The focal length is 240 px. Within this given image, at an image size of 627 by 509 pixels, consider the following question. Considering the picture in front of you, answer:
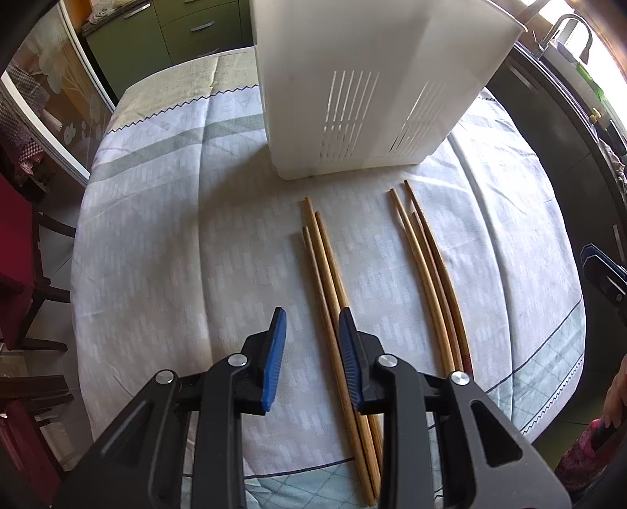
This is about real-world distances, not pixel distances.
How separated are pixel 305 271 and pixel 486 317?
158 millimetres

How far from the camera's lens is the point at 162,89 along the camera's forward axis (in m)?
0.207

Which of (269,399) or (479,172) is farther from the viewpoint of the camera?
(479,172)

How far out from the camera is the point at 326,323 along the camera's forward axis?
5.90 inches

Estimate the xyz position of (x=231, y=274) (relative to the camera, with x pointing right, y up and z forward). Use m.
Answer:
(-0.054, -0.012, 0.156)

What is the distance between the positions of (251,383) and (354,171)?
16.7 cm

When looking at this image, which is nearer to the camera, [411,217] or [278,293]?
[278,293]

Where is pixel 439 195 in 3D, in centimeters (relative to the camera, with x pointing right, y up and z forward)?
(11.1, 5.4, 18.5)

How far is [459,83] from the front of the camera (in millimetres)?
92

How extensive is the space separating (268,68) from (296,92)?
20mm

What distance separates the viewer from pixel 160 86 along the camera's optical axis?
210 millimetres

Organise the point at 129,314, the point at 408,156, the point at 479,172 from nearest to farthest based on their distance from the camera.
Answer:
the point at 129,314
the point at 408,156
the point at 479,172

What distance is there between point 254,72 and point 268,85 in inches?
7.68

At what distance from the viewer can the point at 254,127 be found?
0.191 meters

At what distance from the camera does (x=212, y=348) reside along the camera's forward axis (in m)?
0.142

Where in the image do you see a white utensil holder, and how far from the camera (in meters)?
(376, 86), 0.098 meters

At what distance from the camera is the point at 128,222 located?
0.159 m

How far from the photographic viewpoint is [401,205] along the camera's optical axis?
6.85 inches
